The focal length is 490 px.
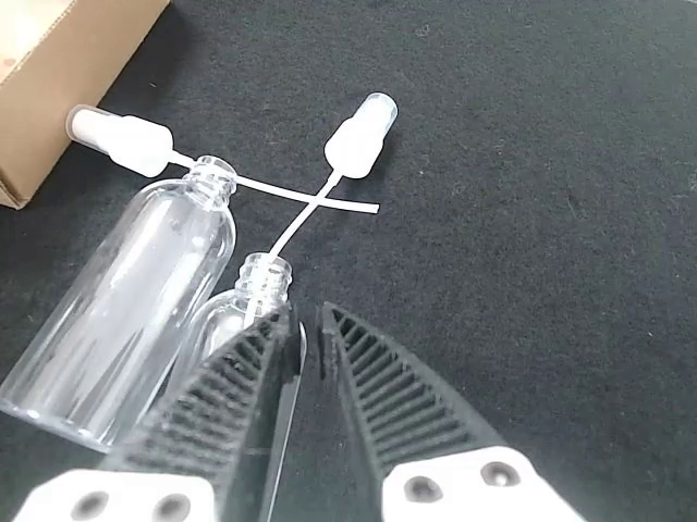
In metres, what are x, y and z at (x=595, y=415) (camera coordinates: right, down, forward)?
(0.097, 0.062, 0.189)

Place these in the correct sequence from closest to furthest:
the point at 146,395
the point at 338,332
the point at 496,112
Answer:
the point at 338,332
the point at 146,395
the point at 496,112

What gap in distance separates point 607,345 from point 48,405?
20.6 cm

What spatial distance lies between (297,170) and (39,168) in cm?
11.1

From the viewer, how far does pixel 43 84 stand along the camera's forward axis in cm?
19.9

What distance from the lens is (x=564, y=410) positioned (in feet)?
0.620

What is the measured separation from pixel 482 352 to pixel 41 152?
20.2 centimetres

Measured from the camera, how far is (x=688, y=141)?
0.263 meters

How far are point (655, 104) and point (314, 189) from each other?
19.9cm

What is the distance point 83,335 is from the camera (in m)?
0.161

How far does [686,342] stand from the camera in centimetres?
20.7

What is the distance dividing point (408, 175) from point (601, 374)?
0.119 meters

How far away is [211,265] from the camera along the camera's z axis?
188 mm

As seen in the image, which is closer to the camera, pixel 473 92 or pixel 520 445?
pixel 520 445

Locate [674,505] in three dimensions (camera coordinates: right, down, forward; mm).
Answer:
(120, 90, 176)

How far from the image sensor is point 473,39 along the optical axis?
0.288 meters

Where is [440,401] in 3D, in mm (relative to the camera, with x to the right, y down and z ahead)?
(19, 29, 97)

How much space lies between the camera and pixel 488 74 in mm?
275

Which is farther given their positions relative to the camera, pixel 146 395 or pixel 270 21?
pixel 270 21

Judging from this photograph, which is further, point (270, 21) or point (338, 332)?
point (270, 21)

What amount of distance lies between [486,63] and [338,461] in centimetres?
22.5

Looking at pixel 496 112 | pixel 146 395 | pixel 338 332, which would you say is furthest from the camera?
pixel 496 112

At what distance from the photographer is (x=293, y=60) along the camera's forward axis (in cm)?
26.8
